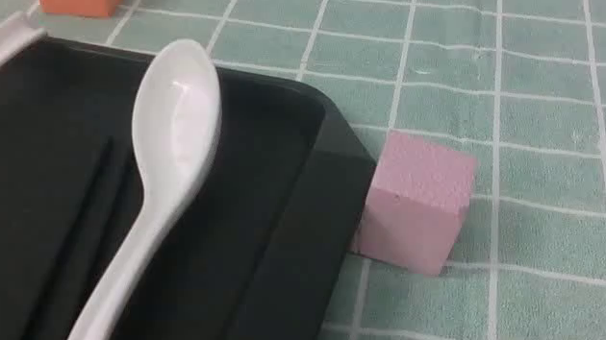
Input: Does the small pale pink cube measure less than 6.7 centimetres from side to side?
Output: Yes
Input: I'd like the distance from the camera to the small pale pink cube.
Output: About 28.8 centimetres
